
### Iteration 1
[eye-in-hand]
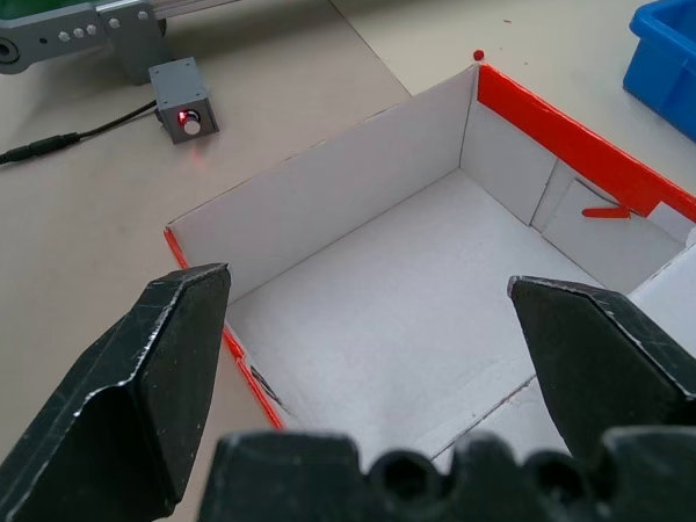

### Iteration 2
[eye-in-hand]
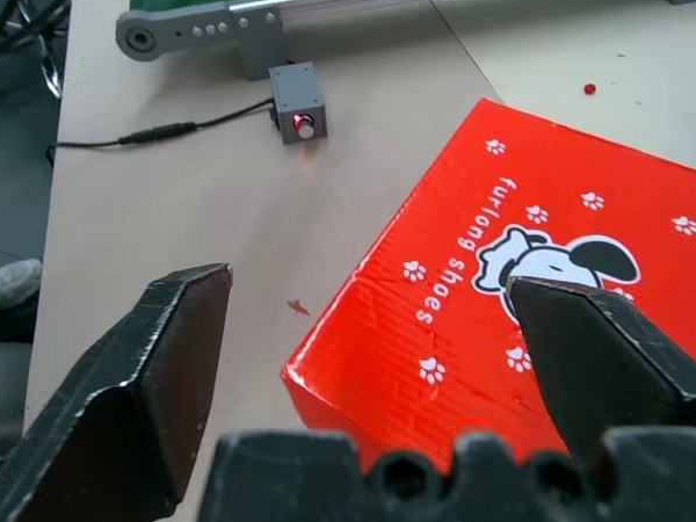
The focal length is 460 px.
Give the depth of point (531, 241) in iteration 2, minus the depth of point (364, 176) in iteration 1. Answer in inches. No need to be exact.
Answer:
-2
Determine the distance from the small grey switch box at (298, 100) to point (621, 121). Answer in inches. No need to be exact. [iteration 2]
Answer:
11
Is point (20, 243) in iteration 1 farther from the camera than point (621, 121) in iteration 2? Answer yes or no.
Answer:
No
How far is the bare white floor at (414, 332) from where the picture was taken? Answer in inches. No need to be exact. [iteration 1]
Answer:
10
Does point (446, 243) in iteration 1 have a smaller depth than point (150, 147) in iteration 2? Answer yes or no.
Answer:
Yes
